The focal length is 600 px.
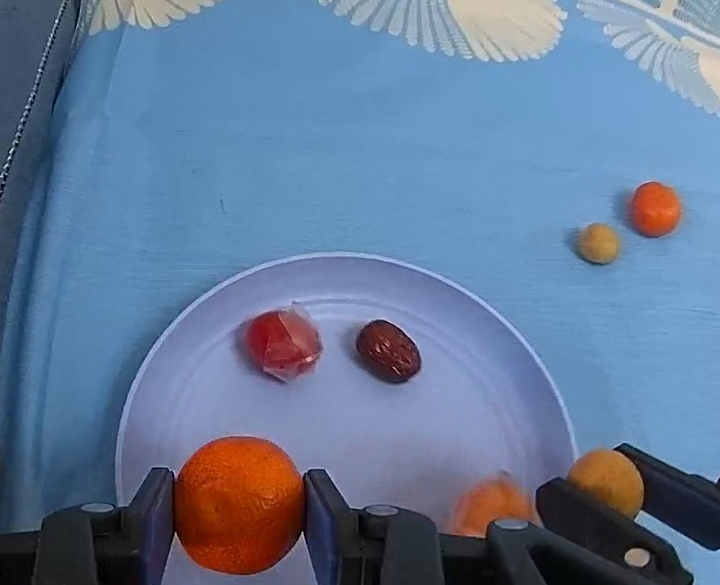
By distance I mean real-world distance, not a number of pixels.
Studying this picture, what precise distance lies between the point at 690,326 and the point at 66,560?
38.8cm

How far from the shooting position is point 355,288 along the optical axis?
0.950 ft

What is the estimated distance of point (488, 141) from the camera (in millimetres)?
402

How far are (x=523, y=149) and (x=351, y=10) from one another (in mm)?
181

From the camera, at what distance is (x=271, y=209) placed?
1.076 ft

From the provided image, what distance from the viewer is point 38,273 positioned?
0.26 m

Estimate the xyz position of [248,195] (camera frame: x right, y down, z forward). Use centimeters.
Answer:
(-6.2, -5.5, 33.0)

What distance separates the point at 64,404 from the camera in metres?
0.23

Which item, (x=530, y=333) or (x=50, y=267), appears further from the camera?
(x=530, y=333)

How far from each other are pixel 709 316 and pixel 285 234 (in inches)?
11.50

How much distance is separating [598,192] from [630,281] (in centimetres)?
7.4

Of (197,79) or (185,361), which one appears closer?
(185,361)

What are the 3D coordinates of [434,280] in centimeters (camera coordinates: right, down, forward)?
(3.7, -0.6, 29.0)

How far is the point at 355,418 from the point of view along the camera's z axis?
266 millimetres

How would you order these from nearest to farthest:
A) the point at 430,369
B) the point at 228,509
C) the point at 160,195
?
the point at 228,509 → the point at 430,369 → the point at 160,195

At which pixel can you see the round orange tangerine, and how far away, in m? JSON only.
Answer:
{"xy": [239, 506], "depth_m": 0.126}

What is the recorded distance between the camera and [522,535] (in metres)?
0.10

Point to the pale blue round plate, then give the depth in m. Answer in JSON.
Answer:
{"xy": [522, 355], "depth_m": 0.281}

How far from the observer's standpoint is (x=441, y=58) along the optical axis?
0.44 metres
